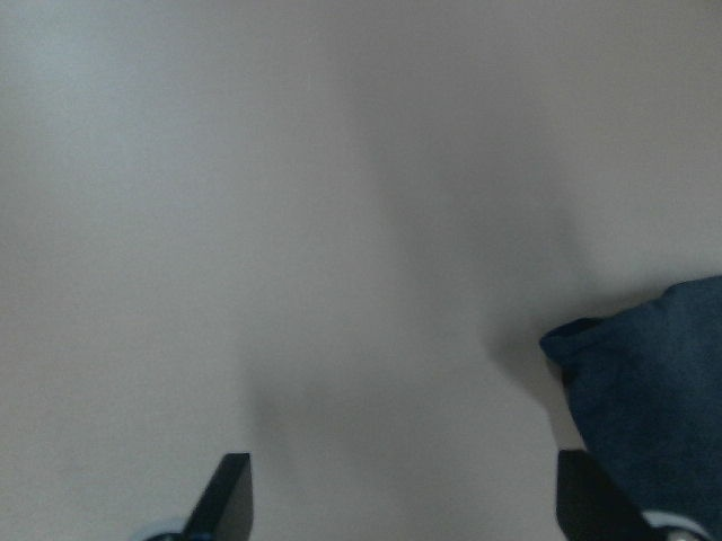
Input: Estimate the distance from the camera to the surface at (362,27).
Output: 27.9 cm
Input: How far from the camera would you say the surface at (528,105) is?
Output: 27.3 cm
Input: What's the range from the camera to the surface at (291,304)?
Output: 23.2 cm
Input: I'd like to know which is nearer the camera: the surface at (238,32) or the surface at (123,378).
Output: the surface at (123,378)
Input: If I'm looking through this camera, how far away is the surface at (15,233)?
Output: 23.2 cm
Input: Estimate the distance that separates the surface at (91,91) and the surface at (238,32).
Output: 7.9 cm
